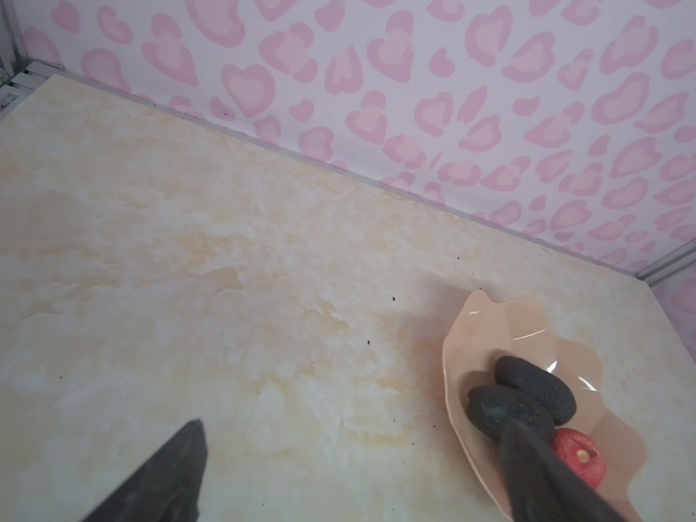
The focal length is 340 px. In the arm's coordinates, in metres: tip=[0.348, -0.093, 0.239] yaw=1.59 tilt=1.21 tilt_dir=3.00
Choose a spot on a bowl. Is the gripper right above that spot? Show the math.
Bowl: pixel (470, 322)
Spot straight below the gripper: (232, 515)
Offset right in the image ≈ 0.230 m
Offset up in the image ≈ 0.173 m
Image right, in the arm's axes = (cos(yaw), sin(yaw)) = (cos(1.59), sin(1.59)) = (-0.019, 1.000)
Image up, in the arm's axes = (-sin(yaw), cos(yaw)) = (-1.000, -0.019)
Move = offset right × image right + offset up × image up = 0.230 × (-0.019, 1.000) + 0.173 × (-1.000, -0.019) = (-0.177, 0.227) m
Target = tip + move = (0.348, -0.093) + (-0.177, 0.227) = (0.171, 0.134) m
Length of the move = √((-0.177)² + 0.227²) = 0.288 m
Lined up (within 0.02 m)? 0.288 ≥ 0.02, so no
